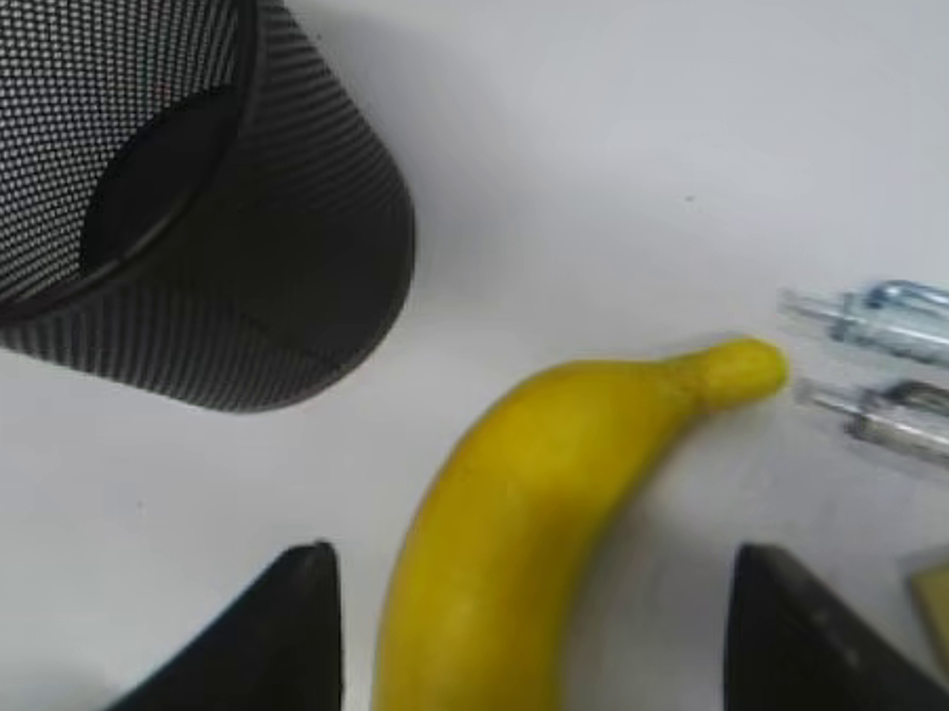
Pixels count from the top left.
Which way is the pen holder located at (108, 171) from the fingertips, left or right, and how far? A rough figure will do. Use a full sentence.
The arm's lateral step to align the jaws with the pen holder is 10 centimetres left.
How far forward of the tool tip is the pen holder, along the tool axis? A rough figure will do. Use a full sentence.
The fingertips would draw even with the pen holder after a forward move of 14 centimetres.
